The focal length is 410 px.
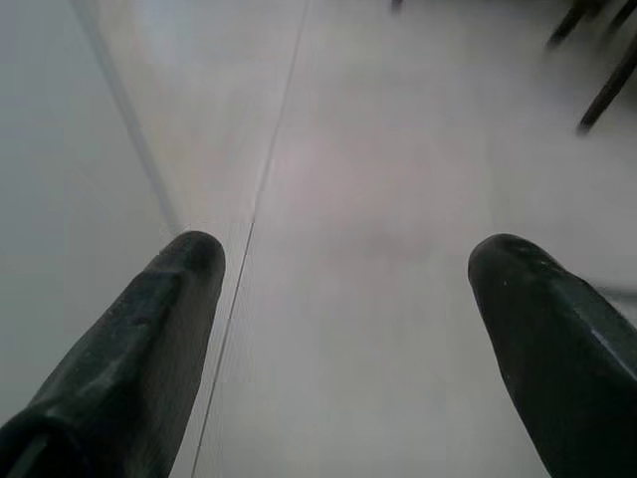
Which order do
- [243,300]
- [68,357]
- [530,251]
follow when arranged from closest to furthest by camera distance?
[68,357] < [530,251] < [243,300]

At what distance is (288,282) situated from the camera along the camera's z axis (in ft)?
2.69

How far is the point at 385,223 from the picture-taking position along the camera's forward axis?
0.89 meters

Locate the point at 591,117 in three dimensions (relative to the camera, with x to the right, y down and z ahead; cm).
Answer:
(71.6, -32.2, 107.0)

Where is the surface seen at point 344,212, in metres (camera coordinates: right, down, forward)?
(0.050, -0.057, 0.899)

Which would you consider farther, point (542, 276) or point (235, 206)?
point (235, 206)

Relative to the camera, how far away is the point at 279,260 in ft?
2.76

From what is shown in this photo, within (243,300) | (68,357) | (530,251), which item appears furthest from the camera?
(243,300)

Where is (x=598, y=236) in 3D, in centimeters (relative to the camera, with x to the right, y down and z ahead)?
(60.9, -0.4, 88.8)

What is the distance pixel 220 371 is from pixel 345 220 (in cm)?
39.9

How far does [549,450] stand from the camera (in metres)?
0.07

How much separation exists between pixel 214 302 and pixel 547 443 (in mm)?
76

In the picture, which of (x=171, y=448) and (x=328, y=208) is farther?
(x=328, y=208)

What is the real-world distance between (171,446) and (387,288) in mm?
767

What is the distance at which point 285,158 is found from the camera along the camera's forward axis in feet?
3.17

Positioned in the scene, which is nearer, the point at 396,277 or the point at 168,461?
the point at 168,461

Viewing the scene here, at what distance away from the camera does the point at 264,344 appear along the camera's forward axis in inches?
29.68

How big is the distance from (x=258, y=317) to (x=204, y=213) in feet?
0.87

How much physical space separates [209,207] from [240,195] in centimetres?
7.2

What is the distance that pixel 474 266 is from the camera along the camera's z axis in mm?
106

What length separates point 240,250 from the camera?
2.777ft

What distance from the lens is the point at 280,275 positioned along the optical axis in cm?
82.6

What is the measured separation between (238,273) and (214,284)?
0.74 meters
